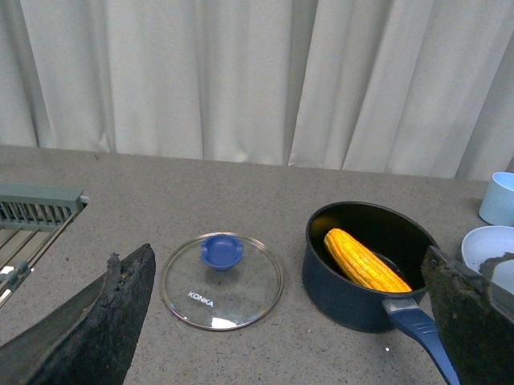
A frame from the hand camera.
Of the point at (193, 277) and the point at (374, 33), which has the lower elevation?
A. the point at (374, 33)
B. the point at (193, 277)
B.
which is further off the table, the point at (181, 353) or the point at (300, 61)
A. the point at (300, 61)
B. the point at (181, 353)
A.
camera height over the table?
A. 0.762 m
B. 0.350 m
B.
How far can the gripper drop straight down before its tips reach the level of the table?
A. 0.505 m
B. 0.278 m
B.
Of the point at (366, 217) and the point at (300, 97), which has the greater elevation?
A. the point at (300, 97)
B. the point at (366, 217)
A.
